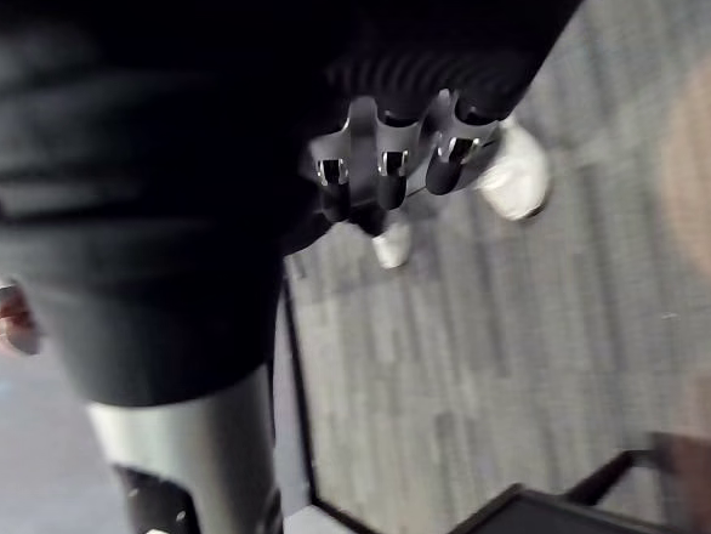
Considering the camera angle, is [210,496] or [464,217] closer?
[210,496]

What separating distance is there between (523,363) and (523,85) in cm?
75.7

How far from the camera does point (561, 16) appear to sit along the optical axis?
0.067 metres

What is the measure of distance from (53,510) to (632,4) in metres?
1.692

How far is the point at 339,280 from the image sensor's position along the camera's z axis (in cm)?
118.8

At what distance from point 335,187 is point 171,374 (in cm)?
9.7

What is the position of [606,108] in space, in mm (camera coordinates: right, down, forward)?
(395, -249, 611)

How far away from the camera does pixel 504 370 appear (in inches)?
30.29

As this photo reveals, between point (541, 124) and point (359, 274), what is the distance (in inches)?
23.41

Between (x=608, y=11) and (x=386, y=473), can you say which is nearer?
(x=608, y=11)

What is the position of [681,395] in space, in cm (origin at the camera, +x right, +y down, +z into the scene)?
(49.5, 19.5, 56.5)

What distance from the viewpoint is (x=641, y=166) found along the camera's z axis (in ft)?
1.913

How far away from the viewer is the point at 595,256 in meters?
0.635

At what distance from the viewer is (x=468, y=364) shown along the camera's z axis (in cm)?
83.6

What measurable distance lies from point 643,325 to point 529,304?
0.176m

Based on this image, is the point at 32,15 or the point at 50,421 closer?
the point at 32,15

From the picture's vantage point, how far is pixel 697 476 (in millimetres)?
549

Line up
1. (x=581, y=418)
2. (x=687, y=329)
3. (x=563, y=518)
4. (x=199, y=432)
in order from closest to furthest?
1. (x=199, y=432)
2. (x=563, y=518)
3. (x=687, y=329)
4. (x=581, y=418)

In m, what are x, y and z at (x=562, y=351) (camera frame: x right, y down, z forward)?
(0.378, 0.155, 0.681)

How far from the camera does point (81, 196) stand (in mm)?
52

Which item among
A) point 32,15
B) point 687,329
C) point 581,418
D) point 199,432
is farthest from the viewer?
point 581,418

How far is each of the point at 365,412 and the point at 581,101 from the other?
0.932 meters

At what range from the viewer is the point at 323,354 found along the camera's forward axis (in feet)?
4.210
